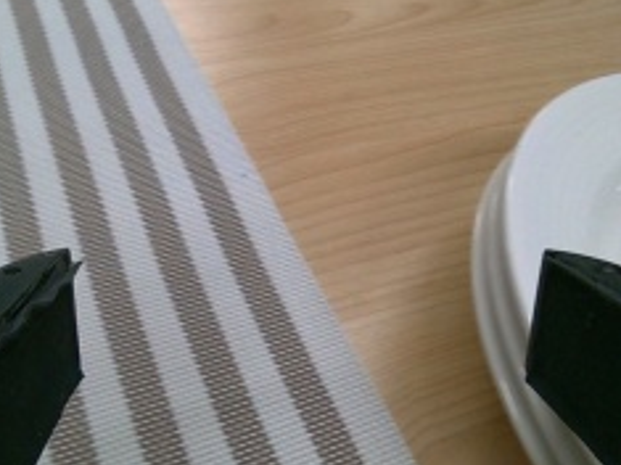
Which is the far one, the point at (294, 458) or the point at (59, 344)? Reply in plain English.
The point at (294, 458), I'd say.
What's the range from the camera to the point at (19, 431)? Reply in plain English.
Its depth is about 7.2cm.
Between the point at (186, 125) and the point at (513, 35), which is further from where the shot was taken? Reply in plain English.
Probably the point at (513, 35).
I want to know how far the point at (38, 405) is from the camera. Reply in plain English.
The point at (38, 405) sits about 7.7cm away.
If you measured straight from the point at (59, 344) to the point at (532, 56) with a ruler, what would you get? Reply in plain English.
They're about 30.2cm apart.
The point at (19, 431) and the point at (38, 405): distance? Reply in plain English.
About 0.6cm, straight-line.
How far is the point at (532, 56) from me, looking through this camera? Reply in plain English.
Close to 31.9cm.
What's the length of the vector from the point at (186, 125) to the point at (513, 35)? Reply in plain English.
19.8cm
